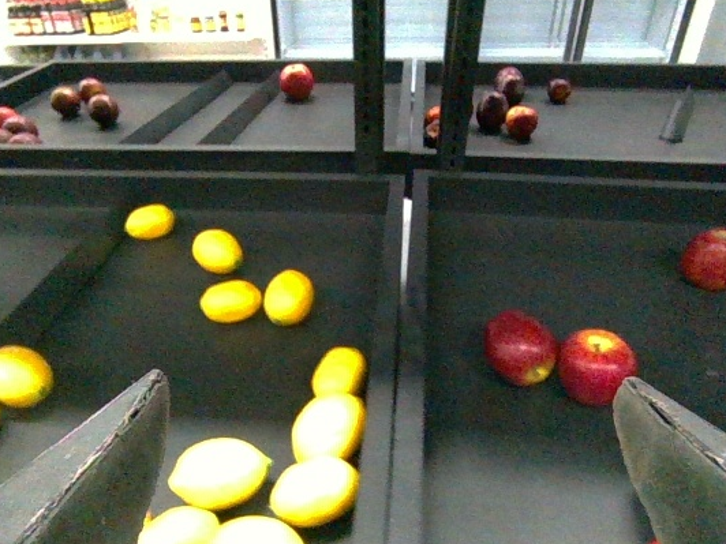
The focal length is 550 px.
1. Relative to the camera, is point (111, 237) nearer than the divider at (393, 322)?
nope
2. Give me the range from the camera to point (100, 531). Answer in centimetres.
7.6
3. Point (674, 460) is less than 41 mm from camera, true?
nope
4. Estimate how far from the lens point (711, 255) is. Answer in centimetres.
79.9
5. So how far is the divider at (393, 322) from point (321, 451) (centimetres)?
17.2
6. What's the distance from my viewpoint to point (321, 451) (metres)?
0.525
